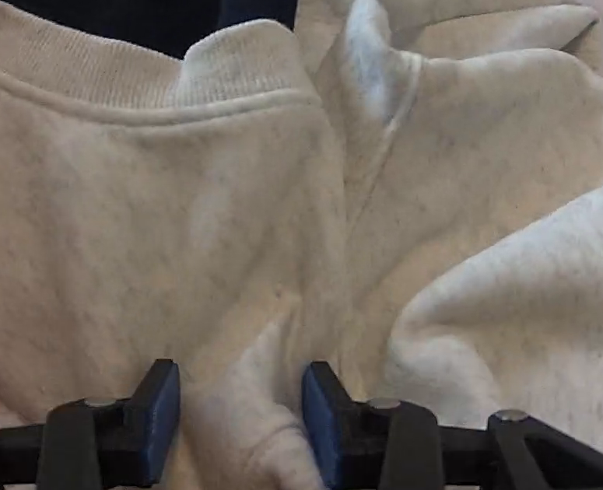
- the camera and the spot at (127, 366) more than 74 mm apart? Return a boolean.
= True
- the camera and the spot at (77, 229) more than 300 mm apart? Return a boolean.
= False
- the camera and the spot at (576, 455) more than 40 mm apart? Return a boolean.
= True
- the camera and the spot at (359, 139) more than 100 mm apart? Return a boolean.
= True
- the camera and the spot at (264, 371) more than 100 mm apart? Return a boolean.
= True
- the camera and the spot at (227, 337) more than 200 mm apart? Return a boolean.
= False
